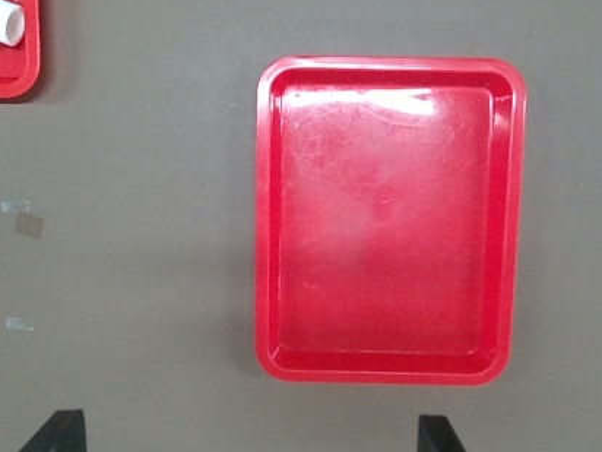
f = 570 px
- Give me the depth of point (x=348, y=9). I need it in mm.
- Roughly 570 millimeters.
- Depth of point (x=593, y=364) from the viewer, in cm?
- I'd say 61.4 centimeters.
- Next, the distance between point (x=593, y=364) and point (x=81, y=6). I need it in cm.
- About 66.3 centimeters, straight-line.
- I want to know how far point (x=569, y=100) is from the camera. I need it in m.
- The camera is 0.577 meters from point (x=569, y=100).
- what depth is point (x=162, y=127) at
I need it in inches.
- Its depth is about 23.3 inches.
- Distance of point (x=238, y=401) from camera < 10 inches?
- No
